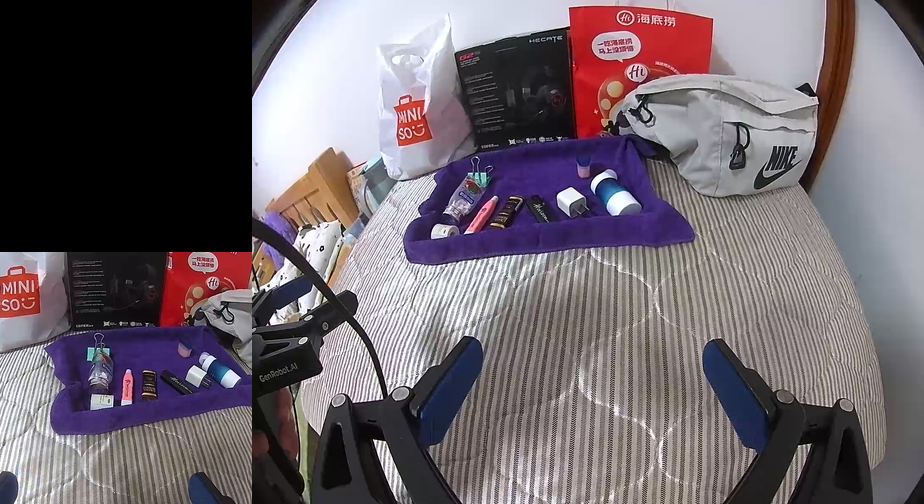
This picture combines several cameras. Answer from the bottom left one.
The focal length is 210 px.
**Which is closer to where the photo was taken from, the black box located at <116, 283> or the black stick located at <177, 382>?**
The black stick

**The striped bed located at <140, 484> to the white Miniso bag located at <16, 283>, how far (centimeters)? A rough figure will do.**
Around 39 centimeters

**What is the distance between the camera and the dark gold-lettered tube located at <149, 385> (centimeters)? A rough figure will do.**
Around 33 centimeters

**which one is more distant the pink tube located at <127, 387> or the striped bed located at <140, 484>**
The pink tube

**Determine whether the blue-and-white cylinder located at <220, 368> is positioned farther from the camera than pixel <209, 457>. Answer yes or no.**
Yes

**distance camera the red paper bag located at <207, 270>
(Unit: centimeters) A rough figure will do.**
Around 39 centimeters

